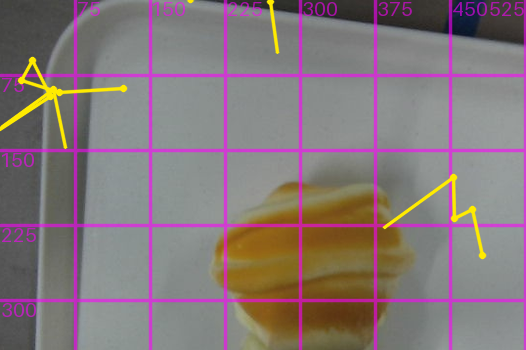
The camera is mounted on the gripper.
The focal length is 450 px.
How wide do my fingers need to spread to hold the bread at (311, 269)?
The bread at (311, 269) measures 5.4 cm across.
